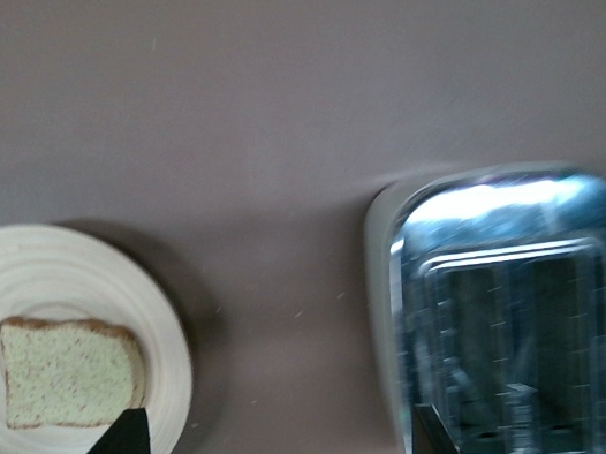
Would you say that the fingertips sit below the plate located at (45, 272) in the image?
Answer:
Yes.
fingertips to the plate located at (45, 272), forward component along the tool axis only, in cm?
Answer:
Approx. 29.1 centimeters.
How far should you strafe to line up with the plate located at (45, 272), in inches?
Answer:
That's 10.1 inches to the left.
